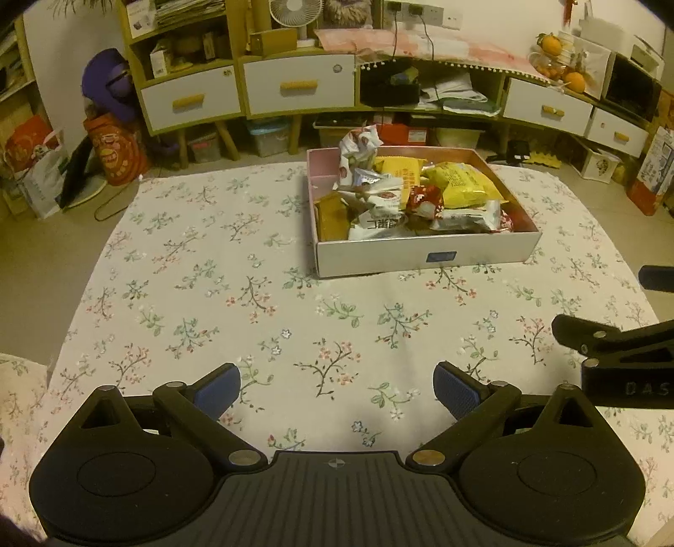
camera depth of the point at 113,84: 747 millimetres
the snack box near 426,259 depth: 307 millimetres
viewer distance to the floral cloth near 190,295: 312 millimetres
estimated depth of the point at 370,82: 878 millimetres
